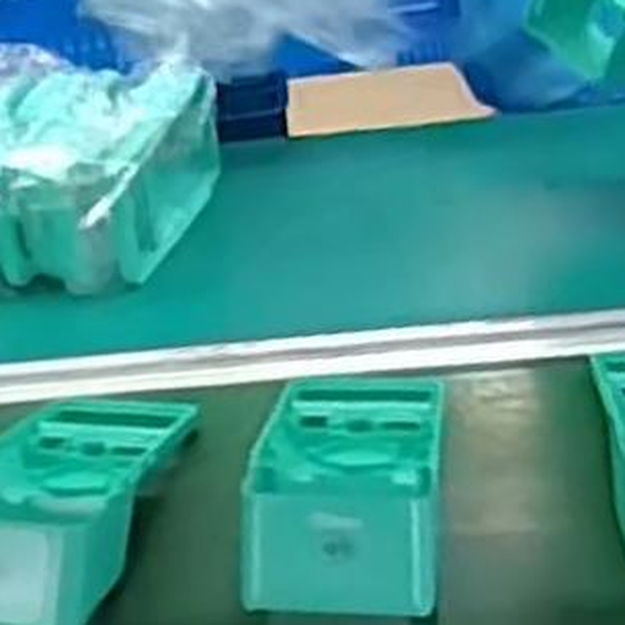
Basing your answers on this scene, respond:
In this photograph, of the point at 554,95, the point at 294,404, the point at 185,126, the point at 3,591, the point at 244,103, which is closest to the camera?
the point at 3,591

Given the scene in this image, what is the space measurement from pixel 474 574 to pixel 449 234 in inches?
18.72

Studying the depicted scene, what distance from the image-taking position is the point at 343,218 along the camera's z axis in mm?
1107

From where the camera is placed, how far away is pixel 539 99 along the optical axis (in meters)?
1.212

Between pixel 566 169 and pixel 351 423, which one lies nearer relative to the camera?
pixel 351 423

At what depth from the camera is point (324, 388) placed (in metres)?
0.755

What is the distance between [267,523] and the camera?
1.975 ft

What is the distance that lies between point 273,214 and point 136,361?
352 mm

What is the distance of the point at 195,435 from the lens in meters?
0.751

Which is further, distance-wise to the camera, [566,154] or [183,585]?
[566,154]

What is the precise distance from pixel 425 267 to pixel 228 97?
19.8 cm

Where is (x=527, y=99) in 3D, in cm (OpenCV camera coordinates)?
(18.3, -18.2, 122.8)

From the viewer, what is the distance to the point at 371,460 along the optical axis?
26.76 inches

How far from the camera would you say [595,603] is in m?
0.622

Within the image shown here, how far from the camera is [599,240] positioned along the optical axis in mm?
1033

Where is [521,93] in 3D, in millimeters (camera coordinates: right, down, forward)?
(179, -189, 1238)

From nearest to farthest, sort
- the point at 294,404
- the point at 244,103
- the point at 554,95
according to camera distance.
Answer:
the point at 294,404, the point at 244,103, the point at 554,95

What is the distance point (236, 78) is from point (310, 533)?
0.529m

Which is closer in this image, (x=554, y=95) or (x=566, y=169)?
(x=566, y=169)

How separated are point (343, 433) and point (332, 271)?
0.428 meters

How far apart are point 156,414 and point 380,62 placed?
0.391 metres

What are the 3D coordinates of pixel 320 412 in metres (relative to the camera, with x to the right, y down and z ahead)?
(0.004, 0.050, 0.727)

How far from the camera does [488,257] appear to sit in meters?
1.081
